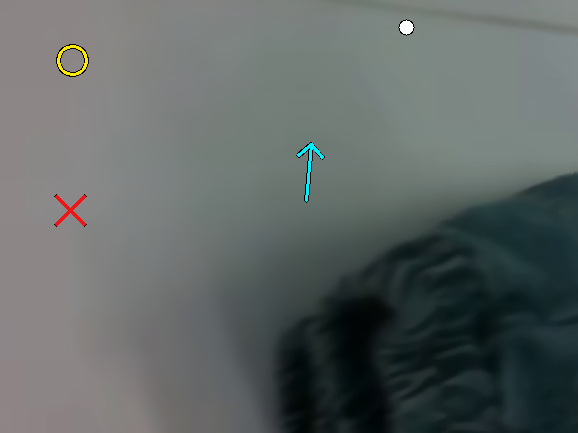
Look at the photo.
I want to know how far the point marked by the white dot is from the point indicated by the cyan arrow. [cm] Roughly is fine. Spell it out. Ten centimetres.
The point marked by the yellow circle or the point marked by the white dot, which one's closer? The point marked by the yellow circle.
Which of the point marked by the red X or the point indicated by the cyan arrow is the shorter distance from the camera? The point marked by the red X.
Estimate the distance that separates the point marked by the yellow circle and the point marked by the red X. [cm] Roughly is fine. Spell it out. Seven centimetres.
